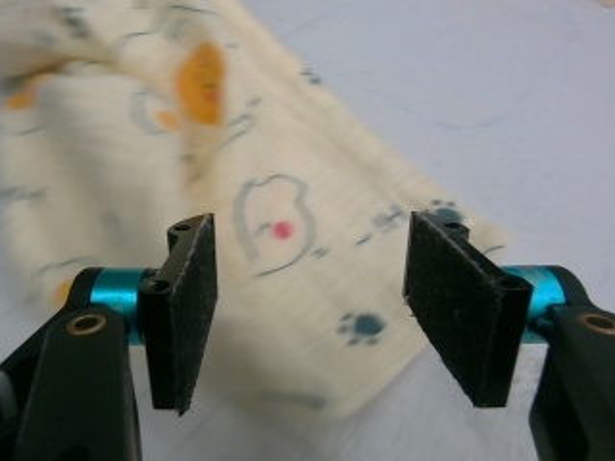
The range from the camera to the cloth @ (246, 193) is 7.2 inches.
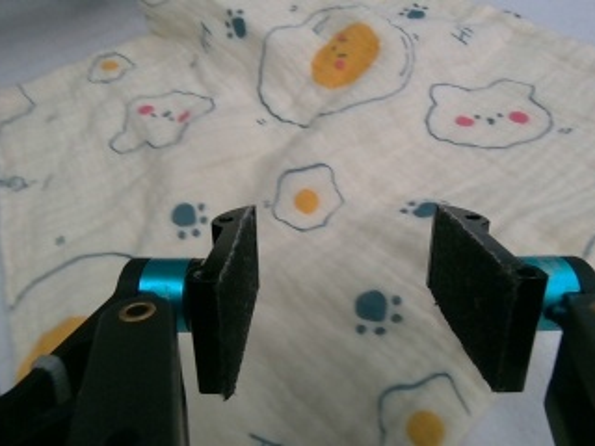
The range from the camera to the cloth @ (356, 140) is 7.2 inches.
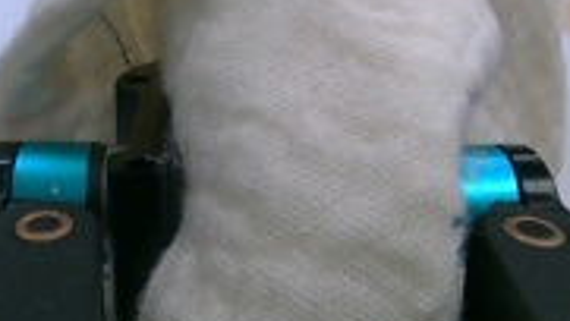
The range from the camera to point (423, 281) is 2.8 inches.
